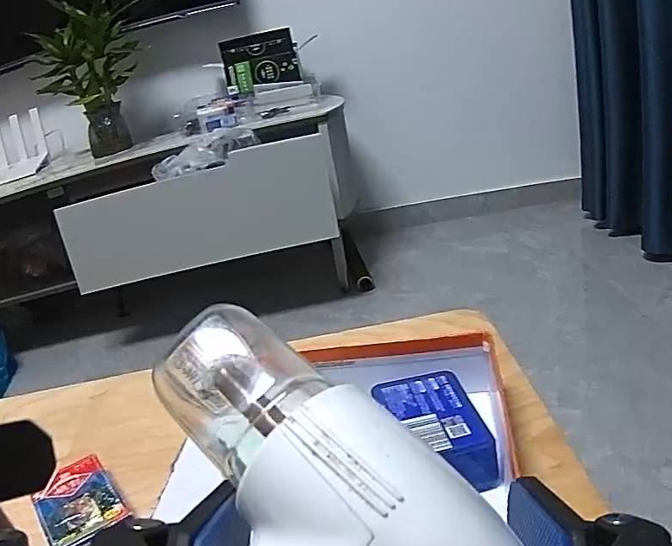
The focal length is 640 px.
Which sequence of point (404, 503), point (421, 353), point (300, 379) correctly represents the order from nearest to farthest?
point (404, 503), point (300, 379), point (421, 353)

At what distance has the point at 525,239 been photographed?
1.708 metres

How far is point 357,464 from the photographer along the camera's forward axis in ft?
0.333

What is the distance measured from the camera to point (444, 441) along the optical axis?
0.355 m

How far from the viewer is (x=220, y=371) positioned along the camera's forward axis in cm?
12.4

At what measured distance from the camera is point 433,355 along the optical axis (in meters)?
0.441

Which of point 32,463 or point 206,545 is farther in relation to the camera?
point 32,463

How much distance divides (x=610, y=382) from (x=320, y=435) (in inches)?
42.77

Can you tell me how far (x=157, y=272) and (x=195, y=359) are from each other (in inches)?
52.13

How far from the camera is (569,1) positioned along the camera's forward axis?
166.1 cm

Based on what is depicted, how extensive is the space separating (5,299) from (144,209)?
507 mm

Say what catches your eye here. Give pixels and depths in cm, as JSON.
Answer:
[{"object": "blue box", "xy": [441, 423], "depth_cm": 37.0}]

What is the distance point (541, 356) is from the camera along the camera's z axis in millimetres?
1182

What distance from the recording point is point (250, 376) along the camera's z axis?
12.2 centimetres

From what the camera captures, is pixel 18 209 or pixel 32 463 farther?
pixel 18 209

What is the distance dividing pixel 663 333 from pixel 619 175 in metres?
0.566

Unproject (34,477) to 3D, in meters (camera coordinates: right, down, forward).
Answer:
(-0.076, 0.049, 0.142)

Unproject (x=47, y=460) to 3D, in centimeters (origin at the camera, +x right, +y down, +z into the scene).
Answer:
(-7.4, 4.6, 14.7)
